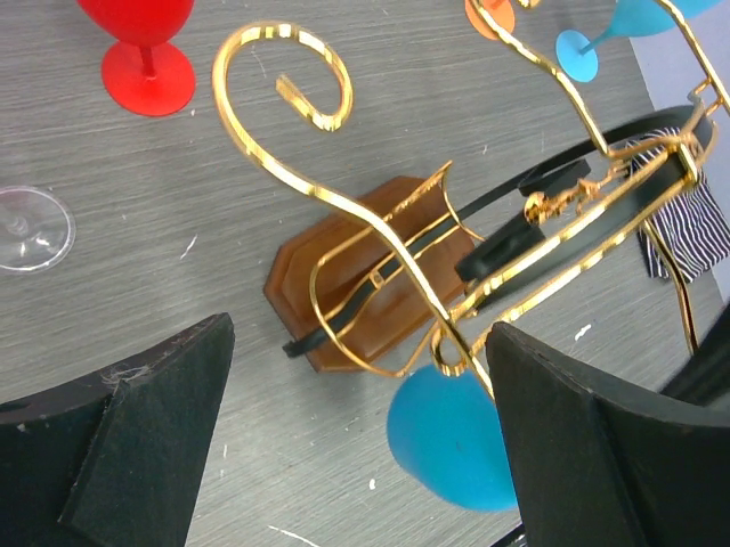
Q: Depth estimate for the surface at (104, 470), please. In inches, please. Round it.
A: That's 3 inches.
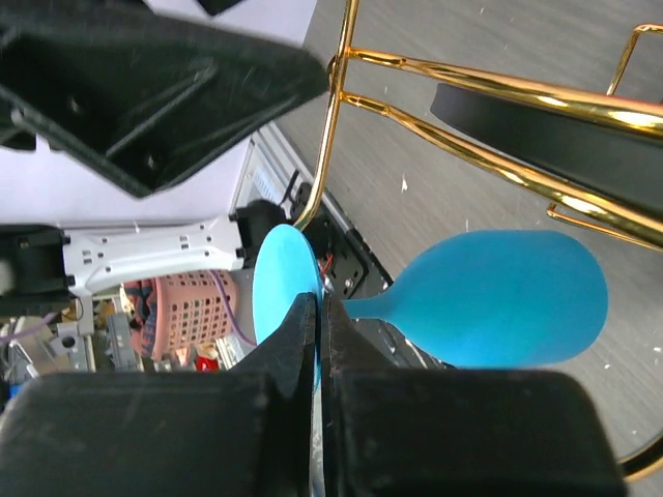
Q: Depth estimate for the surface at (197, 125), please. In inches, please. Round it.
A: That's 6 inches.
